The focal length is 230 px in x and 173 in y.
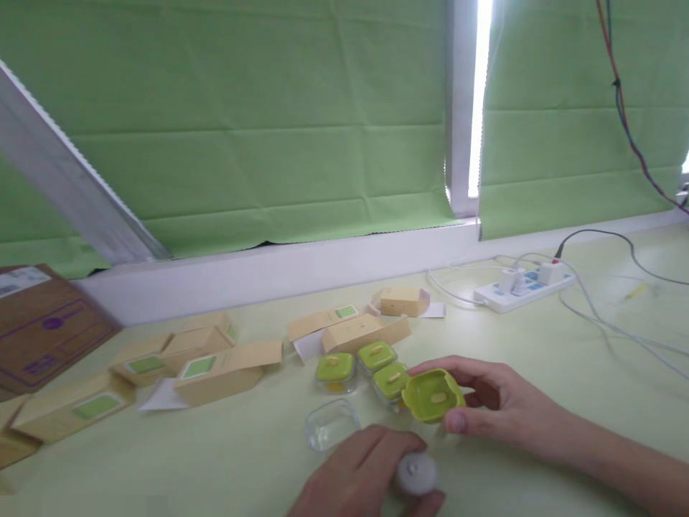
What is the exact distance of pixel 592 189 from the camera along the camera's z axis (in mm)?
508

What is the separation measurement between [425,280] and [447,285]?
0.214ft

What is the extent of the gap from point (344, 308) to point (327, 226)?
0.30 meters

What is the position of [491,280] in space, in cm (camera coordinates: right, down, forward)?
(32.6, 6.5, 46.3)

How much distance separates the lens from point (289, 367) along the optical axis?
1.188 feet

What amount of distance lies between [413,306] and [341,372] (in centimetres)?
18.2

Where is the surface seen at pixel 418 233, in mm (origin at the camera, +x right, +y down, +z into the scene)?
(186, -82, 560)

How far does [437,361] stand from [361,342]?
0.14m

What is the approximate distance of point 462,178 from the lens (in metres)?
0.56

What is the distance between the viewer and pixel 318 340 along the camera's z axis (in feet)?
1.20

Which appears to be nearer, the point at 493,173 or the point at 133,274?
the point at 493,173

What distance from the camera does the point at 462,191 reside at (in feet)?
1.89

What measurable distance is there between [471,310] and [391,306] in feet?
0.48

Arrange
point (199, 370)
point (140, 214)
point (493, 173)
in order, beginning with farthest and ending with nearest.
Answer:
point (140, 214) > point (493, 173) > point (199, 370)

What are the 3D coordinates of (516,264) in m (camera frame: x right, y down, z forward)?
(0.306, 0.014, 0.364)

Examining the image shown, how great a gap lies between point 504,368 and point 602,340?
9.50 inches

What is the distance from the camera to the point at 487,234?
54.8 centimetres

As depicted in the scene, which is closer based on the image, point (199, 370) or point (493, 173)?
point (199, 370)

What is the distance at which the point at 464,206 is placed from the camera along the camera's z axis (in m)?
0.59

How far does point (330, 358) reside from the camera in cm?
28.9

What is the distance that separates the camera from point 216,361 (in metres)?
0.35

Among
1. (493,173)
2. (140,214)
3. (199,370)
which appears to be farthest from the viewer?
(140,214)
